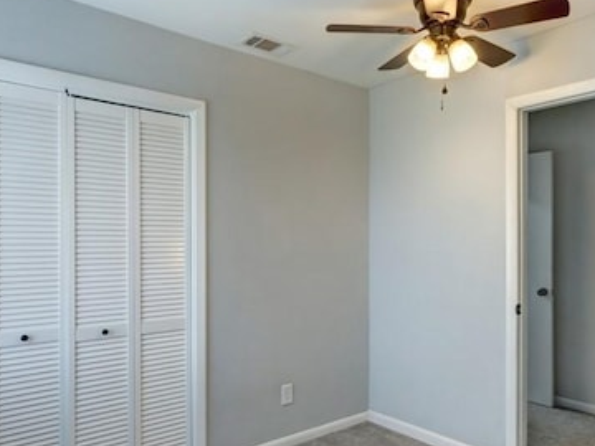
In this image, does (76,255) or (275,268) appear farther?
(275,268)

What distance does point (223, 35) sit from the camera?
9.69ft

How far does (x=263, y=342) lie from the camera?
10.5 ft

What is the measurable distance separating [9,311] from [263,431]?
156 cm

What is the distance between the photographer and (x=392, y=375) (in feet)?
11.5

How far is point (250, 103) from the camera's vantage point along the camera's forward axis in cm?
320

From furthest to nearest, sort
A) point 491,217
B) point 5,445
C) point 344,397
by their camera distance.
1. point 344,397
2. point 491,217
3. point 5,445

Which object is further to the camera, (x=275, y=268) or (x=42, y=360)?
(x=275, y=268)

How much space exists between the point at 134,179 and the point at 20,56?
70cm

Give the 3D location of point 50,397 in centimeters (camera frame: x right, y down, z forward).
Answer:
(-113, 82, 252)

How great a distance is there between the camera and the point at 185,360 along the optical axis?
9.61ft

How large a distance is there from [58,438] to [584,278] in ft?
11.7

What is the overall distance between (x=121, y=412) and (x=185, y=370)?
1.23ft

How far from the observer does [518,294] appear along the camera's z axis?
2.72 m

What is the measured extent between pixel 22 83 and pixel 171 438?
6.23 feet

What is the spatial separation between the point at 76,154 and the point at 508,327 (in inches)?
94.0

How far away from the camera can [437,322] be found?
10.5ft

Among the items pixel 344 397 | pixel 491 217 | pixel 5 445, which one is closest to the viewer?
pixel 5 445

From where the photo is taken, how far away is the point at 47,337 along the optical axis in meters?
2.52

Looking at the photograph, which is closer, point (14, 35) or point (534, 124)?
point (14, 35)

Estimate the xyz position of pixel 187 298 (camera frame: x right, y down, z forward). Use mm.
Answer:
(-594, 422, 2942)

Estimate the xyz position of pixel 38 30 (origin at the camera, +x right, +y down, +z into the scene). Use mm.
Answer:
(-1150, -863, 2549)

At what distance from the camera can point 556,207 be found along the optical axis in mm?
3903
